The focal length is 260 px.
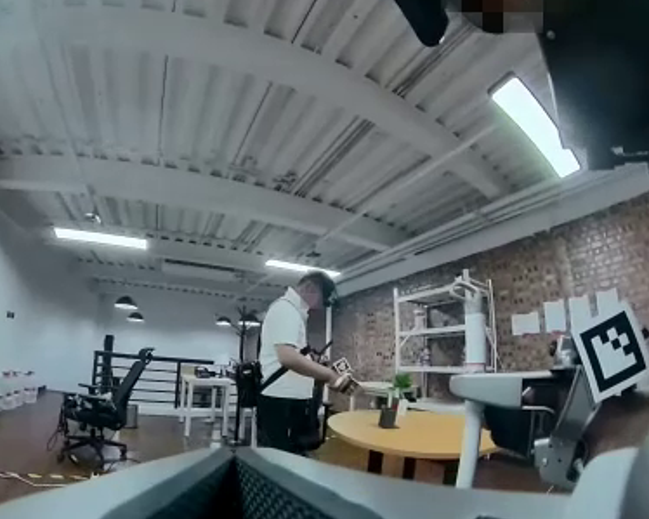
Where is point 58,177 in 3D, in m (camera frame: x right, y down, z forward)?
(-3.834, -1.503, 2.643)

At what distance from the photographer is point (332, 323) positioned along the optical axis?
27.464ft

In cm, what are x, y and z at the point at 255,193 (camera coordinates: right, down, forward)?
(-112.9, -116.5, 444.8)

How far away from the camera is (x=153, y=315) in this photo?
22.065ft

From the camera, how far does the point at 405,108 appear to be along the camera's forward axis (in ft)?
10.019

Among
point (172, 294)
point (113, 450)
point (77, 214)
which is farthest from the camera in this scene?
point (172, 294)

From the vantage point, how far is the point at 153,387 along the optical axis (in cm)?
503.9

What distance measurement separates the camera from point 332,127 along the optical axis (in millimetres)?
3579

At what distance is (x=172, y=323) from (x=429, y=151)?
769.8 centimetres

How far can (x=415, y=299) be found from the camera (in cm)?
523.3

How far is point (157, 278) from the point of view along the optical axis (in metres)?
7.025

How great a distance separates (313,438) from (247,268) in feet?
17.035

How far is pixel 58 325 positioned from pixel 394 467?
925.3cm

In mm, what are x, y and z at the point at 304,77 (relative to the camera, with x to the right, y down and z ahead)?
(-89, -1748, 2377)

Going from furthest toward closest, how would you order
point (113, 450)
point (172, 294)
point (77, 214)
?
point (172, 294) > point (77, 214) > point (113, 450)

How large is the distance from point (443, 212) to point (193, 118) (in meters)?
5.001

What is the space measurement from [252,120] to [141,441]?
522.1 centimetres

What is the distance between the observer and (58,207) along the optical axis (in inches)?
145.63

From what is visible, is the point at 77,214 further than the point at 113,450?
Yes

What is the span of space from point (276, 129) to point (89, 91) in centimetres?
244.0

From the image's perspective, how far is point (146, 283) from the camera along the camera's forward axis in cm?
695.0

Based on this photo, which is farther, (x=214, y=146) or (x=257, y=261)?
(x=257, y=261)
